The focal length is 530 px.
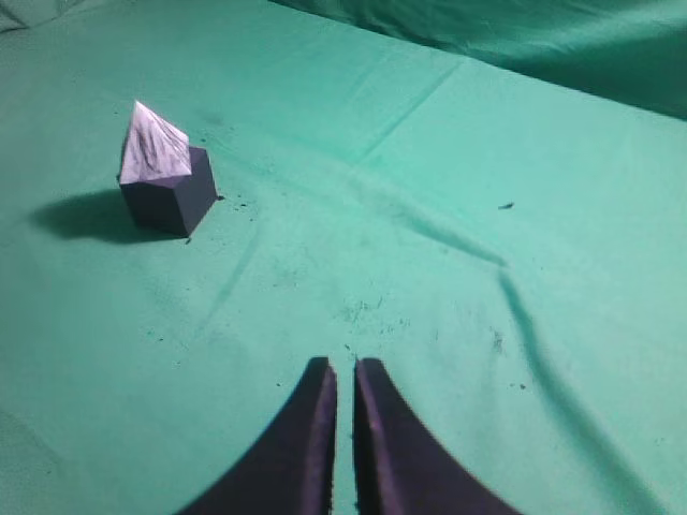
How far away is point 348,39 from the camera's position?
0.793m

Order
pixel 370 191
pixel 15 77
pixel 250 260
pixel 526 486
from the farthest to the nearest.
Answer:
pixel 15 77 → pixel 370 191 → pixel 250 260 → pixel 526 486

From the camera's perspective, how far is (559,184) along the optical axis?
54.8 centimetres

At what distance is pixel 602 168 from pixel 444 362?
12.13 inches

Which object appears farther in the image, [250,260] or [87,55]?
[87,55]

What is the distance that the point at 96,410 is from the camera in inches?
14.61

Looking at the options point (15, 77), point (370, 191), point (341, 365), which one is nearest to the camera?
point (341, 365)

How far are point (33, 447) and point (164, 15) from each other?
0.707 metres

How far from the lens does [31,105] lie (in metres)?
0.655

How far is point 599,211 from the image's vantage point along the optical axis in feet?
1.691

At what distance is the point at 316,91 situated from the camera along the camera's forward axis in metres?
0.680

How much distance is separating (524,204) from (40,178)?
1.626 feet

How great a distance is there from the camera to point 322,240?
0.487 m

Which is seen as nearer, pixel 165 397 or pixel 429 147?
pixel 165 397

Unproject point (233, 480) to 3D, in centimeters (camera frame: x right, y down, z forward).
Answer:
(-1.5, 3.2, 7.1)

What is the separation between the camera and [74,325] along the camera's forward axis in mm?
420

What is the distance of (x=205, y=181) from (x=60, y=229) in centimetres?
14.2

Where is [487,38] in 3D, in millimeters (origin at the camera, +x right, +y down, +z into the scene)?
(199, -281, 743)

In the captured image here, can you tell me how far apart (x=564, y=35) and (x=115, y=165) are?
56.8 centimetres

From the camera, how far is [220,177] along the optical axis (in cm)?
55.2

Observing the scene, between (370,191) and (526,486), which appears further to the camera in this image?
(370,191)

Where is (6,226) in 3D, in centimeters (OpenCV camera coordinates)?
(-31.9, -1.1, 50.0)

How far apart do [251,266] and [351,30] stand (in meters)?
0.501
